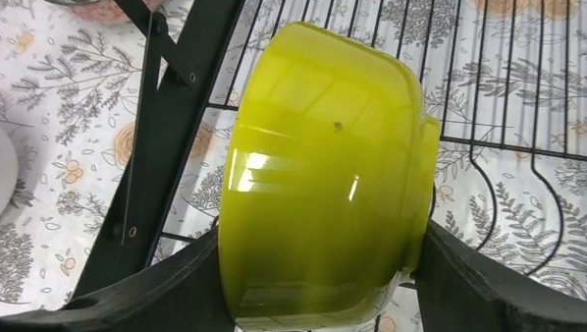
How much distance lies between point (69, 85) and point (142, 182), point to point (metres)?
about 0.169 m
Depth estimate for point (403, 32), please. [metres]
about 0.312 m
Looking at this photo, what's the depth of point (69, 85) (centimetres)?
about 35.2 cm
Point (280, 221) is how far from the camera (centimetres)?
about 10.6 cm
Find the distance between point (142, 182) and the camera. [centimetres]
about 23.3 cm
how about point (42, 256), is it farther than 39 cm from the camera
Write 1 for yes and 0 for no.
0
